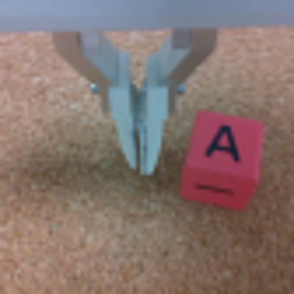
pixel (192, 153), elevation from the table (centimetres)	3
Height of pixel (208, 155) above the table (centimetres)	3
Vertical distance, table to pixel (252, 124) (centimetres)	3
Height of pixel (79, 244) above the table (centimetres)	0
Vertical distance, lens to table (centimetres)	18
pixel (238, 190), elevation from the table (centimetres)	2
